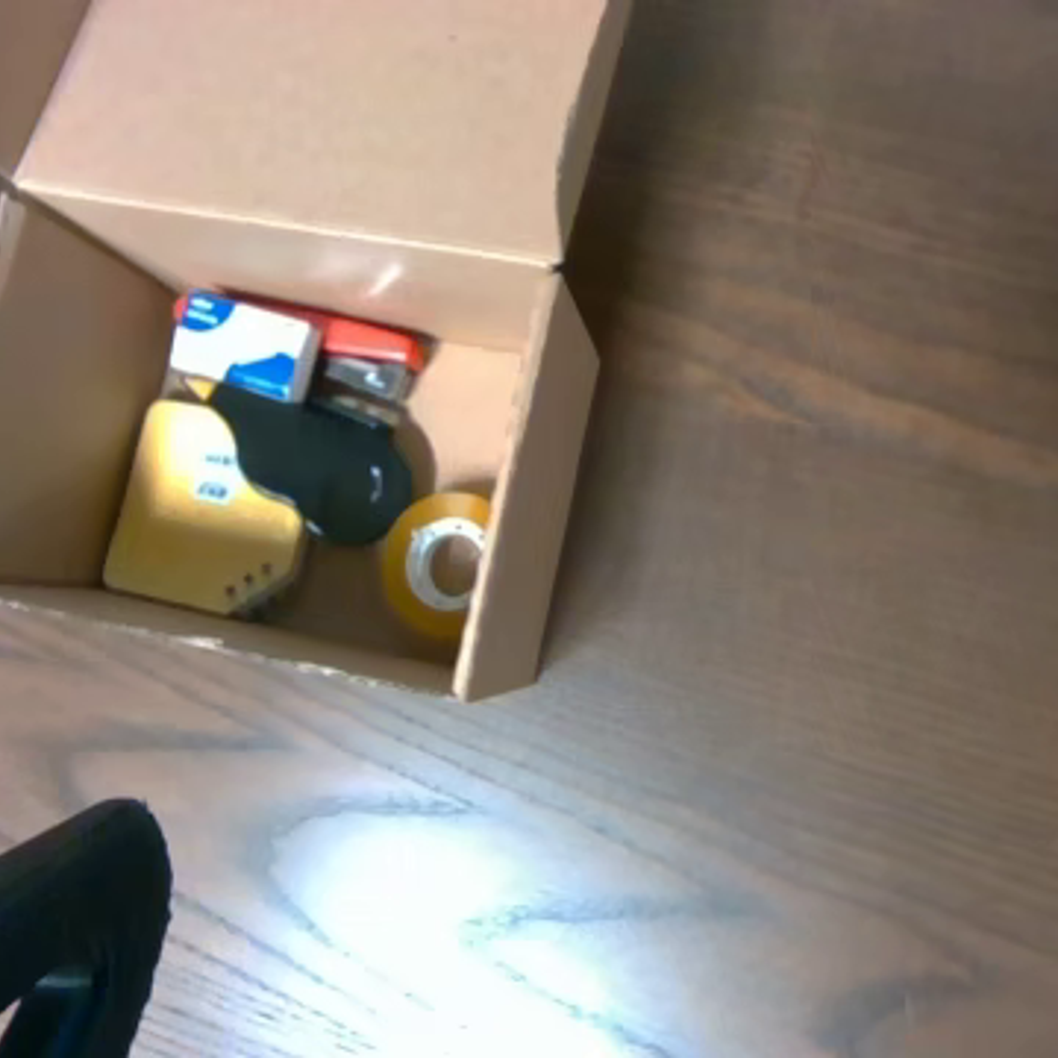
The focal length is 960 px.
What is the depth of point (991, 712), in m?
0.354
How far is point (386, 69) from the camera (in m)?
0.309
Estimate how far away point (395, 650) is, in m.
0.379
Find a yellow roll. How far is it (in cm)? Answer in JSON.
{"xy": [451, 515], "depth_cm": 36.7}
